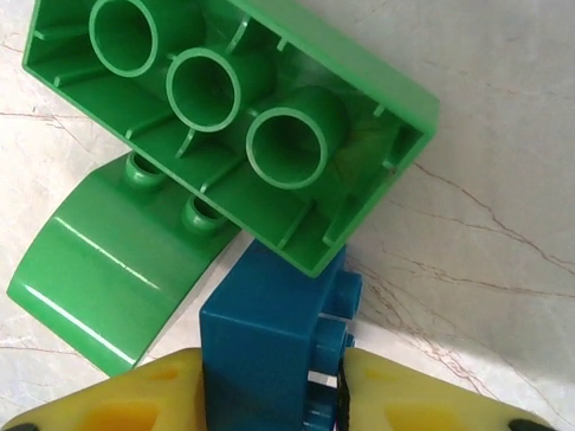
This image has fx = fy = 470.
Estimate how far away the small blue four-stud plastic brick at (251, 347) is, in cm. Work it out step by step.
Real size ≈ 2.3 cm
Edges: (202, 340), (339, 360)
Size in pixels = √((339 - 202)² + (360 - 340)²) = 138 px
Depth = focal length · real size / size in pixels = 470 · 2.3 / 138 = 7.8 cm
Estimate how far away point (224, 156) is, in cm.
8.7
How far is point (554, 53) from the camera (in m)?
0.072
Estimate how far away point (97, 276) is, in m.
0.092
